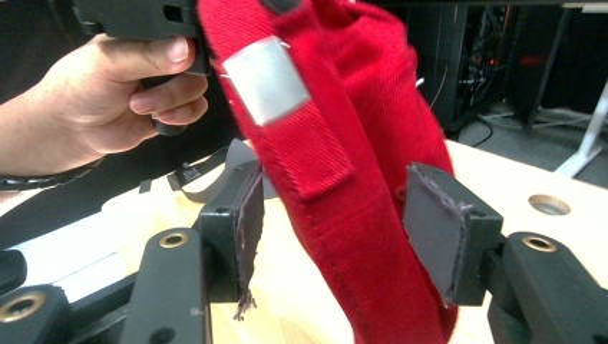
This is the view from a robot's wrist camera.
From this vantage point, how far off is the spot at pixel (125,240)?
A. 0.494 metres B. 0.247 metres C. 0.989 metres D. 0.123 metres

A

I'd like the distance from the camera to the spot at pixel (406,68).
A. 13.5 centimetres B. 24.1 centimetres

A

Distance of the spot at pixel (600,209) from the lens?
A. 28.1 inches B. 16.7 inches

B

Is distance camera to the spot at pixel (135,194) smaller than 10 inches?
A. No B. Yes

A

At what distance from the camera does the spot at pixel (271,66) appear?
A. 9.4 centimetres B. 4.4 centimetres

A

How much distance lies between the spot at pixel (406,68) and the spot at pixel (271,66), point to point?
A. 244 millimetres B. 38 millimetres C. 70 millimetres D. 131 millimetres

C

